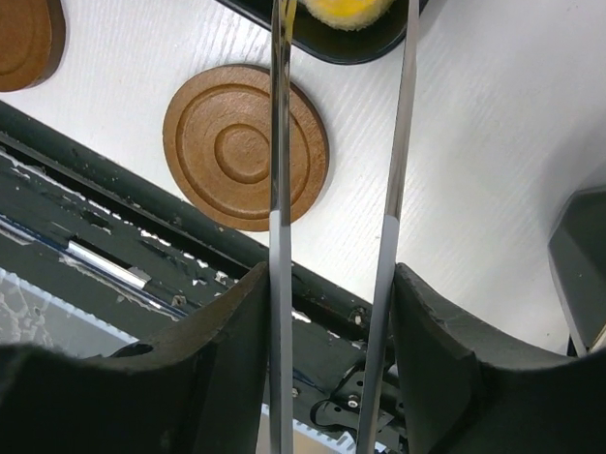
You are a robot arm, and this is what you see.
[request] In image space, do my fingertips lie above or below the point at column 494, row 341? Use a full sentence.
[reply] In the photo, the fingertips are above the point at column 494, row 341.
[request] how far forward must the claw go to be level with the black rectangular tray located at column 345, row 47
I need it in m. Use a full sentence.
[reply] Moving straight along its axis, the tool tip reaches the level of the black rectangular tray located at column 345, row 47 after 0.128 meters.
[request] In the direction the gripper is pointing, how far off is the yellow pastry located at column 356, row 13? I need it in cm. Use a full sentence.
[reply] Moving straight along its axis, the tool tip reaches the level of the yellow pastry located at column 356, row 13 after 12.9 centimeters.
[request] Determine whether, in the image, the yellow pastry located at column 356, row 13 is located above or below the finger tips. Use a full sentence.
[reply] In the image, the yellow pastry located at column 356, row 13 is above the finger tips.
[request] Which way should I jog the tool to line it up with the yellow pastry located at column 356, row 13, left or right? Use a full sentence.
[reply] To grasp the yellow pastry located at column 356, row 13, the jaws have to slide right.
